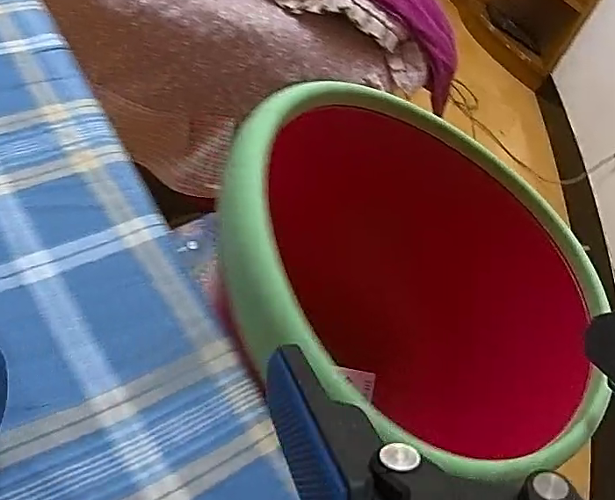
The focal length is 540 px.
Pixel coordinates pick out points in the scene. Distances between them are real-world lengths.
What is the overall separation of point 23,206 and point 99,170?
4.4 cm

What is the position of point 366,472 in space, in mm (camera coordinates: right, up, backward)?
(11, -36, -83)

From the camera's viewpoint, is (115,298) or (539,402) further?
(539,402)

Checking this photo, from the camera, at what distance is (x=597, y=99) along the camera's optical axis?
5.686 feet

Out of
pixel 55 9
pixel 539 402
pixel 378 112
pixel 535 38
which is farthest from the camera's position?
pixel 535 38

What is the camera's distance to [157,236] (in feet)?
0.769

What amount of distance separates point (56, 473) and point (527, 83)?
248.0 cm

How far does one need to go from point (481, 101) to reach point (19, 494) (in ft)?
6.496

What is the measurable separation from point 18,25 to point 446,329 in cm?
38.0

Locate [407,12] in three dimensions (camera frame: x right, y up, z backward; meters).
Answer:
(0.137, 0.281, -0.613)

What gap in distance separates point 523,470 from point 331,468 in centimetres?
16.8

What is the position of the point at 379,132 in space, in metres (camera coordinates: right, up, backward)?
(0.050, 0.075, -0.350)

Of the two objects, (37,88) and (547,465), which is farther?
(37,88)

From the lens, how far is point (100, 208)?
22.9 cm

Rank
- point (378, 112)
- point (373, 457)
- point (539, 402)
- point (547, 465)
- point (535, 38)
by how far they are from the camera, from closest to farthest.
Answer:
point (373, 457)
point (547, 465)
point (539, 402)
point (378, 112)
point (535, 38)

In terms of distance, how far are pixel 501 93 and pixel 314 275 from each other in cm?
189.0

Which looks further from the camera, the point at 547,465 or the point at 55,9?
the point at 55,9

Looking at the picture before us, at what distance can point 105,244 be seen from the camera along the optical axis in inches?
8.66

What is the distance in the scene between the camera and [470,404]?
1.221 feet

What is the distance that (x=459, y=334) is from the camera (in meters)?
0.411

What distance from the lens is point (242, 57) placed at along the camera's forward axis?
61.3 cm

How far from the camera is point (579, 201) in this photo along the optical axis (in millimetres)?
1644

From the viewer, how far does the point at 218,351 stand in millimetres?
214
